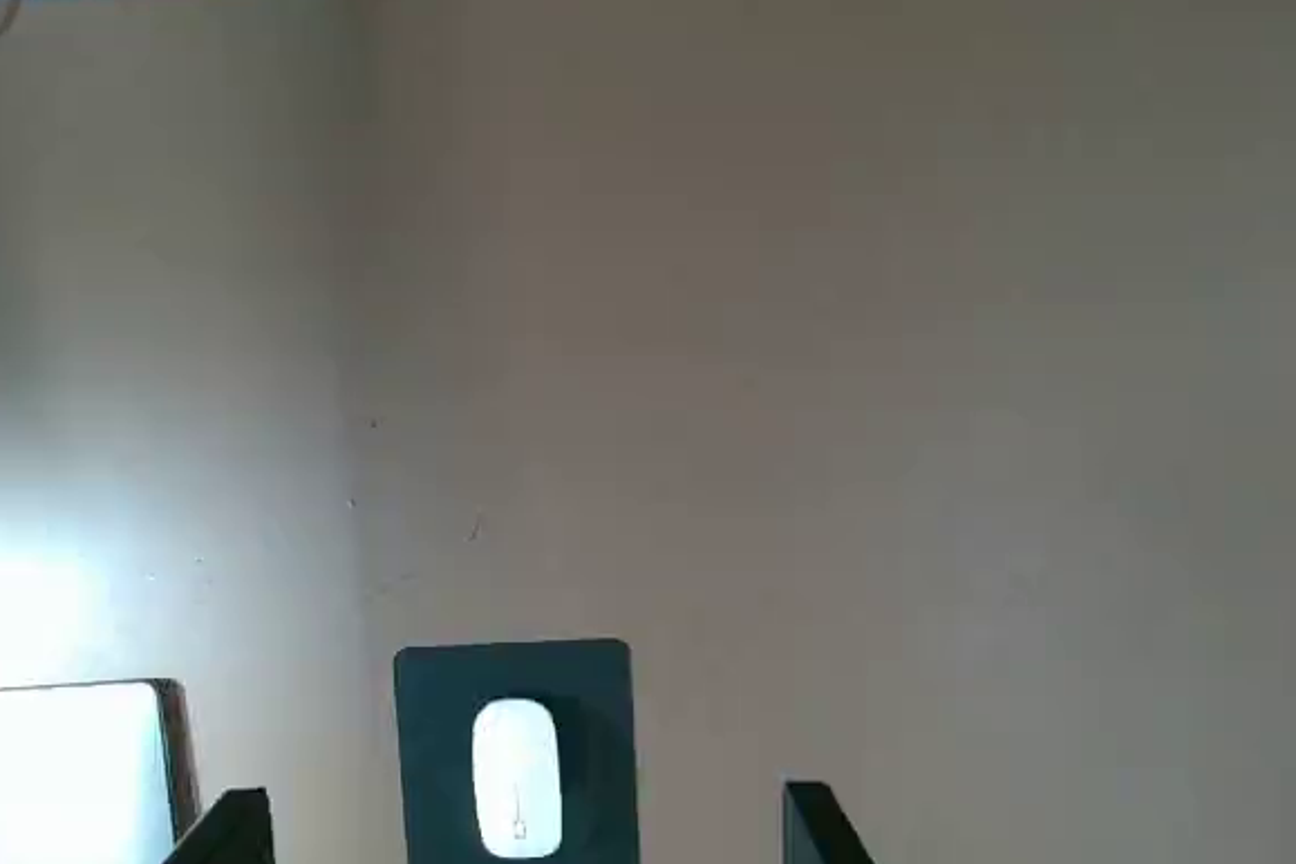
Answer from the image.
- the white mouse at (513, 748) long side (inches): 4.3
